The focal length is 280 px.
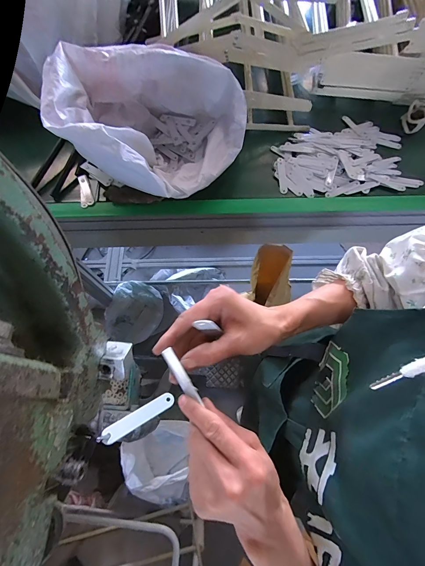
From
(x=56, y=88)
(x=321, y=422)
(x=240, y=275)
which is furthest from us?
(x=240, y=275)

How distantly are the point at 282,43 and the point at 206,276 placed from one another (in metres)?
0.92

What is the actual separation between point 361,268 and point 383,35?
25.43 inches

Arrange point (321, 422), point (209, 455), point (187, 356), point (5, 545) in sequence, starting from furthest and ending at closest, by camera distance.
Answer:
point (321, 422), point (187, 356), point (209, 455), point (5, 545)

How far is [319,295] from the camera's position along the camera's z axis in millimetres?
323

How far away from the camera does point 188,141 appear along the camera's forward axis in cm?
73.2

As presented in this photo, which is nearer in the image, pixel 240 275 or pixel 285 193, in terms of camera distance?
pixel 285 193

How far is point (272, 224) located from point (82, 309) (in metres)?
0.61

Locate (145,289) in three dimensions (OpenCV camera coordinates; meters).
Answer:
(-0.324, 0.033, 1.356)

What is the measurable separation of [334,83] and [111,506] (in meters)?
1.65

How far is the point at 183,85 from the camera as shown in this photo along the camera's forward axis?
2.116ft

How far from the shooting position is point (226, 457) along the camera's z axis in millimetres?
223

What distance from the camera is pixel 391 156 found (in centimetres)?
71.0

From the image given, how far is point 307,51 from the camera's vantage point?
0.69 meters

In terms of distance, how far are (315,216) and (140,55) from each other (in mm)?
498

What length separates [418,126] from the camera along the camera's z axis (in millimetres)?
721

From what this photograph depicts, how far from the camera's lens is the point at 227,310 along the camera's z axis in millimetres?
270

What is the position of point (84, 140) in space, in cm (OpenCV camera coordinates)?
(-22.5, -25.2, 49.3)

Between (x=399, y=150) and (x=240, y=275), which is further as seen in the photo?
(x=240, y=275)

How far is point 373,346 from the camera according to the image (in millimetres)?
249

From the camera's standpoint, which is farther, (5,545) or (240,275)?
(240,275)

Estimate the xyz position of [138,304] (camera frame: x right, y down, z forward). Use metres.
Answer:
(-0.364, 0.104, 1.363)

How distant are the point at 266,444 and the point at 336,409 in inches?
7.58
